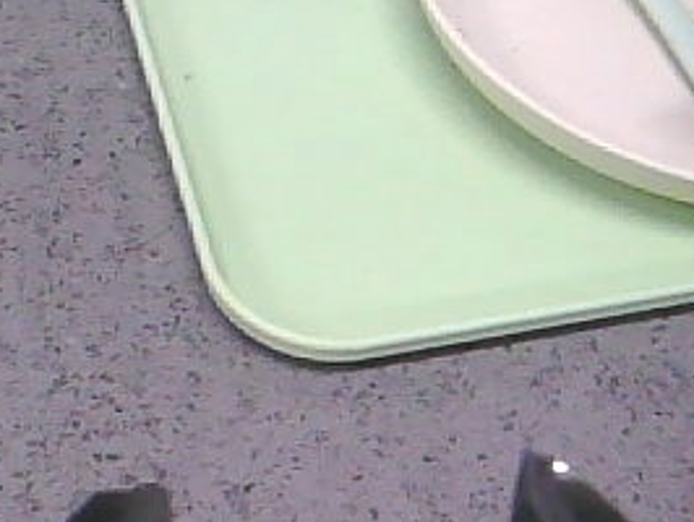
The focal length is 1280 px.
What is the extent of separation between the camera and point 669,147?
0.390 metres

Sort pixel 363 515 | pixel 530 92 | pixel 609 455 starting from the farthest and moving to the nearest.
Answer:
pixel 530 92
pixel 609 455
pixel 363 515

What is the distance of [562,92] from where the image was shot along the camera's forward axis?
40.3cm

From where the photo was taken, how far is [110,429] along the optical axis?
0.309m

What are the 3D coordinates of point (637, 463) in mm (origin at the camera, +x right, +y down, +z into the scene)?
(73, 51, 323)

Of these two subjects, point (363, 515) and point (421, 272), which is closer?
point (363, 515)

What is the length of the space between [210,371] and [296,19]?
0.142 meters

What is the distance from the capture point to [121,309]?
1.092 feet

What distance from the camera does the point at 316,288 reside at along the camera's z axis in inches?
13.55

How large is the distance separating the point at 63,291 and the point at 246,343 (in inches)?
1.97

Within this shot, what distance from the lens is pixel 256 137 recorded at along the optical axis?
14.92 inches

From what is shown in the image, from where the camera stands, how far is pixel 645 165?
0.351 metres

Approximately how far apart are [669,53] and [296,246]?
150 millimetres

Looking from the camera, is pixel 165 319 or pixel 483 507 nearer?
pixel 483 507

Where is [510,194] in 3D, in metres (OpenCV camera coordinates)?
(0.048, -0.020, 0.375)

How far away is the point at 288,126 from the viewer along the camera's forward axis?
38.3cm

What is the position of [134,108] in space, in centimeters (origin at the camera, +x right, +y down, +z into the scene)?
(-6.4, -4.6, 38.2)

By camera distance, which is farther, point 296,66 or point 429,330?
point 296,66

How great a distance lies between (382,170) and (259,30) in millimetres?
71

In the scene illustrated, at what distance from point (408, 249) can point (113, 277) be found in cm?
8.2

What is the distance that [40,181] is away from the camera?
0.359 m

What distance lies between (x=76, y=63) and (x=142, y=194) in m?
0.058

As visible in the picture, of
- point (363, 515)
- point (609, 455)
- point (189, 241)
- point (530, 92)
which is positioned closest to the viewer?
point (363, 515)
